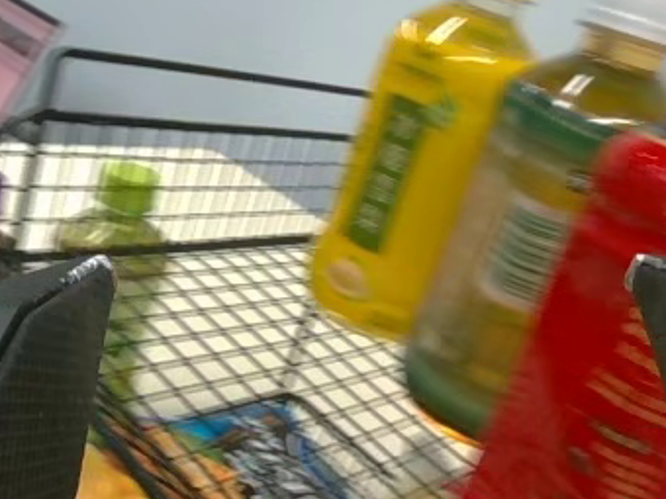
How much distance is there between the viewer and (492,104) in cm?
25.1

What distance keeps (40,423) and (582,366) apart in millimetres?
111

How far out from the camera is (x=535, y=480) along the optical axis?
16.2 centimetres

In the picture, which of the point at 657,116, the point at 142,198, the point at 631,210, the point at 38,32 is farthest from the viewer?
the point at 38,32

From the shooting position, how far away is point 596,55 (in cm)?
22.6

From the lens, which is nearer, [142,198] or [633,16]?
[633,16]

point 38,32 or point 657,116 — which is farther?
point 38,32

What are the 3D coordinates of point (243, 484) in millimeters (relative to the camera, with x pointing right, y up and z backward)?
(-33, -87, -289)

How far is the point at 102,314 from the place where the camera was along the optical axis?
0.096 metres

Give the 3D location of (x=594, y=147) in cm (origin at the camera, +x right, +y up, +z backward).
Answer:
(7.2, 2.8, -20.9)

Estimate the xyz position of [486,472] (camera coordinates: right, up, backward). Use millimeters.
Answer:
(35, -50, -175)

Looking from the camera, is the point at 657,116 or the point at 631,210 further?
the point at 657,116

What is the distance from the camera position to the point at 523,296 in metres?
0.223

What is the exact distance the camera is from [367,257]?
10.76 inches

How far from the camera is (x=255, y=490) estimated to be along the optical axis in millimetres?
288

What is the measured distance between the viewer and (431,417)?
245mm

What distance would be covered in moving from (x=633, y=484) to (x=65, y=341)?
115 mm

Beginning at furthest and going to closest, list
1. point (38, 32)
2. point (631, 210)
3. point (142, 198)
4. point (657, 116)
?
point (38, 32), point (142, 198), point (657, 116), point (631, 210)

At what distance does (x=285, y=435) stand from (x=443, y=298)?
0.108 m

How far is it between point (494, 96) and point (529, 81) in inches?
0.93

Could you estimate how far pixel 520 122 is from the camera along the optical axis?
22.4 cm

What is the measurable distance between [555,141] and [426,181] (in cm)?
5.6
